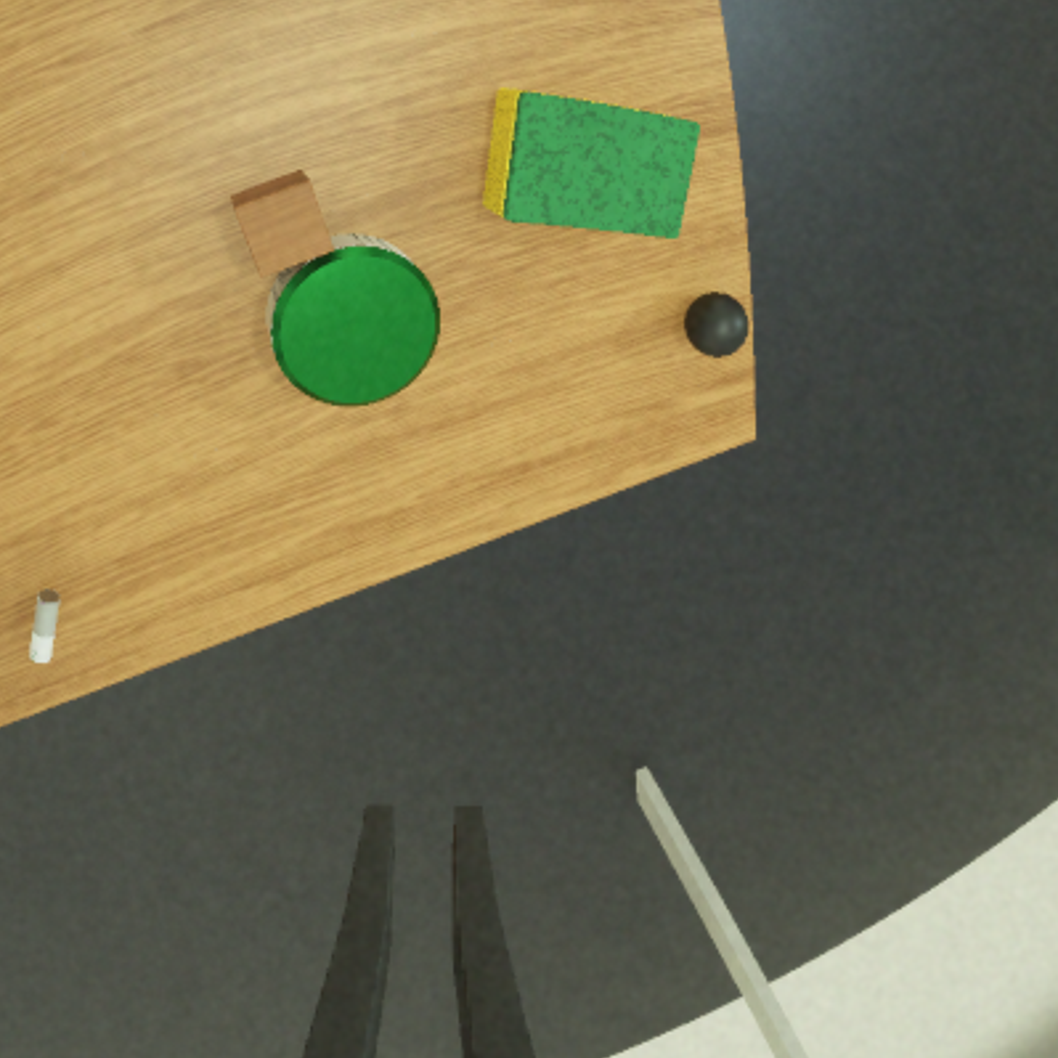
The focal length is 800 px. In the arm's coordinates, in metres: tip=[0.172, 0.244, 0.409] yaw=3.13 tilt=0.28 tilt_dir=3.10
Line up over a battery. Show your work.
Battery: pixel (43, 627)
Spot straight below the gripper: (258, 280)
Gap right in the picture ~ -0.156 m
Gap up in the picture ~ -0.189 m
Picture right, in the arm's axes = (cos(yaw), sin(yaw)) = (cos(3.13), sin(3.13)) = (-1.000, 0.012)
Picture up, in the arm's axes = (-sin(yaw), cos(yaw)) = (-0.012, -1.000)
Move = gap right * picture right + gap up * picture up = -0.156 * (-1.000, 0.012) + (-0.189) * (-0.012, -1.000) = (0.158, 0.187) m
Target = tip + move = (0.172, 0.244) + (0.158, 0.187) = (0.330, 0.431) m
Distance to move = sqrt(0.158**2 + 0.187**2) = 0.245 m
Lined up already (within 0.02 m)? 0.245 >= 0.02, so no
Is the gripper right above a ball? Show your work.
Ball: pixel (717, 324)
Spot straight below the gripper: (258, 280)
Gap right in the picture ~ 0.251 m
Gap up in the picture ~ -0.028 m
Picture right, in the arm's axes = (cos(yaw), sin(yaw)) = (cos(3.13), sin(3.13)) = (-1.000, 0.012)
Picture up, in the arm's axes = (-sin(yaw), cos(yaw)) = (-0.012, -1.000)
Move = gap right * picture right + gap up * picture up = 0.251 * (-1.000, 0.012) + (-0.028) * (-0.012, -1.000) = (-0.251, 0.031) m
Target = tip + move = (0.172, 0.244) + (-0.251, 0.031) = (-0.079, 0.275) m
Distance to move = sqrt((-0.251)**2 + 0.031**2) = 0.253 m
Lined up (within 0.02 m)? 0.253 >= 0.02, so no
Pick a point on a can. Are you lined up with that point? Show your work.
Can: pixel (353, 322)
Spot straight below the gripper: (258, 280)
Gap right in the picture ~ 0.042 m
Gap up in the picture ~ -0.017 m
Picture right, in the arm's axes = (cos(yaw), sin(yaw)) = (cos(3.13), sin(3.13)) = (-1.000, 0.012)
Picture up, in the arm's axes = (-sin(yaw), cos(yaw)) = (-0.012, -1.000)
Move = gap right * picture right + gap up * picture up = 0.042 * (-1.000, 0.012) + (-0.017) * (-0.012, -1.000) = (-0.042, 0.018) m
Target = tip + move = (0.172, 0.244) + (-0.042, 0.018) = (0.130, 0.262) m
Distance to move = sqrt((-0.042)**2 + 0.018**2) = 0.046 m
Lined up (within 0.02 m)? 0.046 >= 0.02, so no
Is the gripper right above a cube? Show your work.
Cube: pixel (282, 224)
Spot straight below the gripper: (258, 280)
Gap right in the picture ~ 0.011 m
Gap up in the picture ~ 0.036 m
Picture right, in the arm's axes = (cos(yaw), sin(yaw)) = (cos(3.13), sin(3.13)) = (-1.000, 0.012)
Picture up, in the arm's axes = (-sin(yaw), cos(yaw)) = (-0.012, -1.000)
Move = gap right * picture right + gap up * picture up = 0.011 * (-1.000, 0.012) + 0.036 * (-0.012, -1.000) = (-0.011, -0.036) m
Target = tip + move = (0.172, 0.244) + (-0.011, -0.036) = (0.161, 0.208) m
Distance to move = sqrt((-0.011)**2 + (-0.036)**2) = 0.038 m
Lined up (within 0.02 m)? 0.038 >= 0.02, so no
